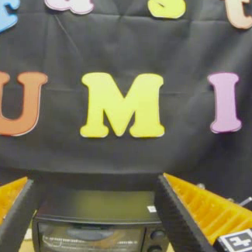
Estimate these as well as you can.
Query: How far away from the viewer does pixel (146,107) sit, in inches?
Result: 41.3 inches
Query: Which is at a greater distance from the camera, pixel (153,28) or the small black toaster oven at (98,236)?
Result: pixel (153,28)
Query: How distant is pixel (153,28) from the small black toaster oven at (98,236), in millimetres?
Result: 979 millimetres
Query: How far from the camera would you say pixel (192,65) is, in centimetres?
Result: 108.9 centimetres
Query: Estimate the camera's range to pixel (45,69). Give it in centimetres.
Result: 100.2 centimetres
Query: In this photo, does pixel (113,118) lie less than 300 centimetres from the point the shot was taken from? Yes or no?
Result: yes
